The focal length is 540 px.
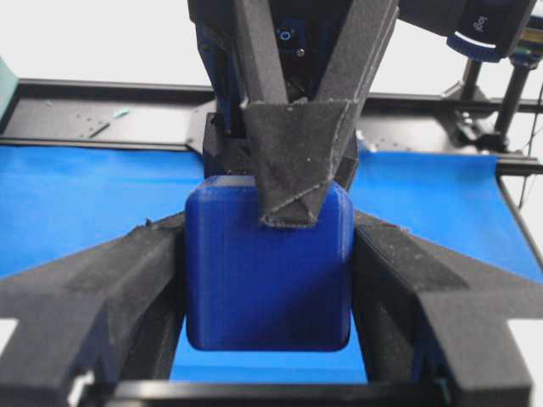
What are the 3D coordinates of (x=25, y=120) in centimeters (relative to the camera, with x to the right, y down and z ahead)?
(-34.7, -11.6, 78.7)

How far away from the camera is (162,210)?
0.64m

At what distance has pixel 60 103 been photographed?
830 mm

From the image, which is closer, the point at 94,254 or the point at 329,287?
the point at 94,254

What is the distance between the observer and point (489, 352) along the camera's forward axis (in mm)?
78

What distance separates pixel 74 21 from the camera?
3.629 ft

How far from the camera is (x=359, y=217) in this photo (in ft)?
0.50

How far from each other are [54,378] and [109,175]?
0.63 m

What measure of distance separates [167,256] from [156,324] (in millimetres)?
17

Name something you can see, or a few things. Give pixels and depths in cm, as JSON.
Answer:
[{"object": "blue block", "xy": [267, 264], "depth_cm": 14.1}]

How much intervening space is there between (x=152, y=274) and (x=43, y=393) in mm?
48

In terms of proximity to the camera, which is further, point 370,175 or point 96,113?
point 96,113

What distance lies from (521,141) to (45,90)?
2.415ft

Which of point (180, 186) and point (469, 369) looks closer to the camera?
point (469, 369)

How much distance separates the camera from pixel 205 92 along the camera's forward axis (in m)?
0.85

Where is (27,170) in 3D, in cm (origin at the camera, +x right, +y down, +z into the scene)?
(-29.8, -3.8, 68.4)

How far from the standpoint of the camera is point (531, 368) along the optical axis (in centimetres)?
7.6

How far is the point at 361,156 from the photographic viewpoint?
71.6 cm
